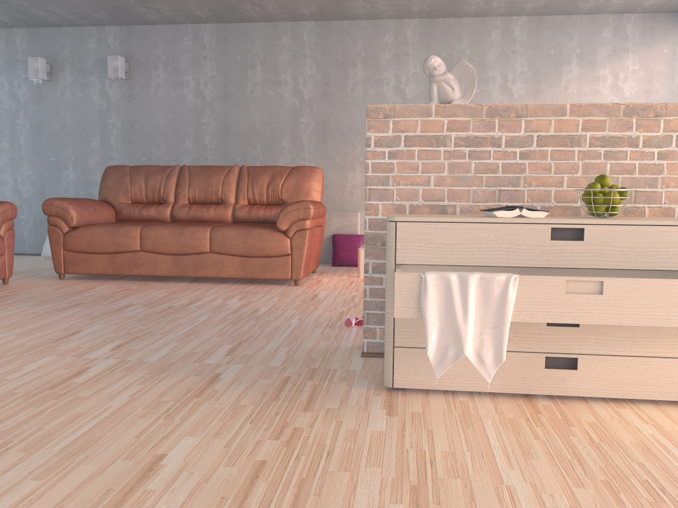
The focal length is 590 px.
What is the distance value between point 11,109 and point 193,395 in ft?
19.0

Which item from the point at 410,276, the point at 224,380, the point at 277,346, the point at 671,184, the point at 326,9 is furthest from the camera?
the point at 326,9

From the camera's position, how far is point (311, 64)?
19.8ft

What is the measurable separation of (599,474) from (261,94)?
536 centimetres

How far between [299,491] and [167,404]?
2.39ft

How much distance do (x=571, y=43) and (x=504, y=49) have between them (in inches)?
25.0

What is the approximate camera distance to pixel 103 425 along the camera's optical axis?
1.72 metres

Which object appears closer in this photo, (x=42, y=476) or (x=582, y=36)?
(x=42, y=476)

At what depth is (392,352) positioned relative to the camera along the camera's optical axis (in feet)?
6.65

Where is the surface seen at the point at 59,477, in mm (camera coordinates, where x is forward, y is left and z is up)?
(1402, 666, -535)

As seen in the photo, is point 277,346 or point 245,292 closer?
point 277,346

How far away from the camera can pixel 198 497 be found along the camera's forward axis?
1.32 meters

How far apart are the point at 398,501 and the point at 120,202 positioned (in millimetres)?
4599

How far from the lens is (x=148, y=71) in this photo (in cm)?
623

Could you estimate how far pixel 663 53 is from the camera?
5635mm

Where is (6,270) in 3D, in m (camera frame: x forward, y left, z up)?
(4.39, 2.48, -0.13)

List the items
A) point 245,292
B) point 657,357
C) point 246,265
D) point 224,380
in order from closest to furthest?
1. point 657,357
2. point 224,380
3. point 245,292
4. point 246,265

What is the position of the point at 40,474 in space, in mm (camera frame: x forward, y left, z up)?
(1418, 720, -533)

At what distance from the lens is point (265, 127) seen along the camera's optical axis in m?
6.14

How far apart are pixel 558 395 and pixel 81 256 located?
3863mm

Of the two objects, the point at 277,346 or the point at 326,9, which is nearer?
the point at 277,346

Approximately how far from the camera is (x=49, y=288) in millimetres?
4243

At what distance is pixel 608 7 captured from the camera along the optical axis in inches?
215
